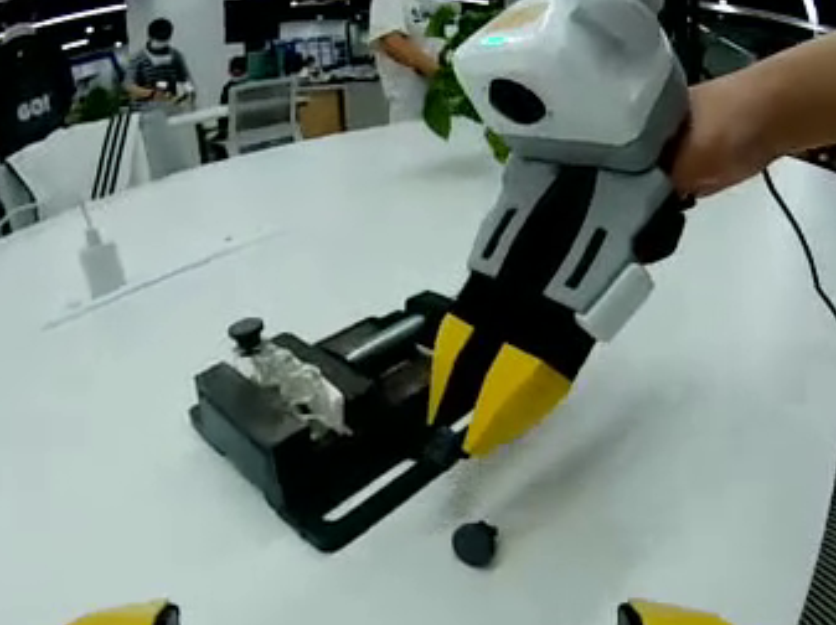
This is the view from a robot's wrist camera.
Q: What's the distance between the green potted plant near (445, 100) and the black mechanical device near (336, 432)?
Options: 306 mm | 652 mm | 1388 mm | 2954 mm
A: 652 mm
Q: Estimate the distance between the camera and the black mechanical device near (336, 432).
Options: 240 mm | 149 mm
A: 240 mm
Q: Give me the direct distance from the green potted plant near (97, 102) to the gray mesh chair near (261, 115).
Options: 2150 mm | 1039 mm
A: 1039 mm
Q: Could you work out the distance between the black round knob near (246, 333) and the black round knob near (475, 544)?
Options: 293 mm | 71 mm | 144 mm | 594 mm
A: 144 mm
